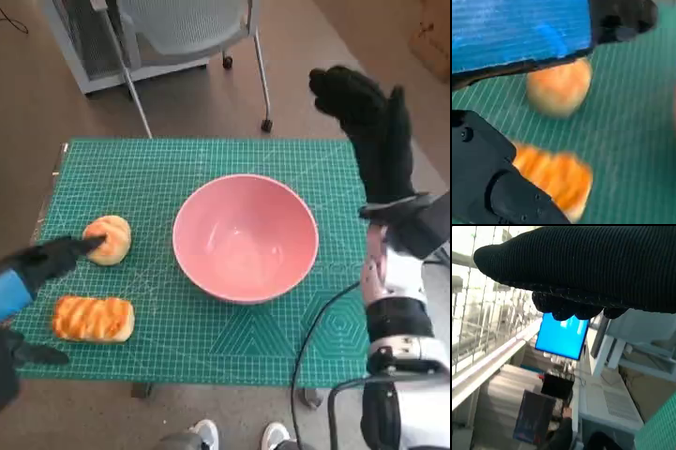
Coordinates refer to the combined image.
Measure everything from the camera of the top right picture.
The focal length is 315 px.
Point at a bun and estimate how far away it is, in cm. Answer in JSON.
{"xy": [558, 88], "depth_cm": 33.8}
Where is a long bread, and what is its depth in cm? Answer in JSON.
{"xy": [554, 181], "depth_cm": 27.5}
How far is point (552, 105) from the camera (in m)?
0.35
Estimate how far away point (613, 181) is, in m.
0.33
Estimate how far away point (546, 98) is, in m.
0.34
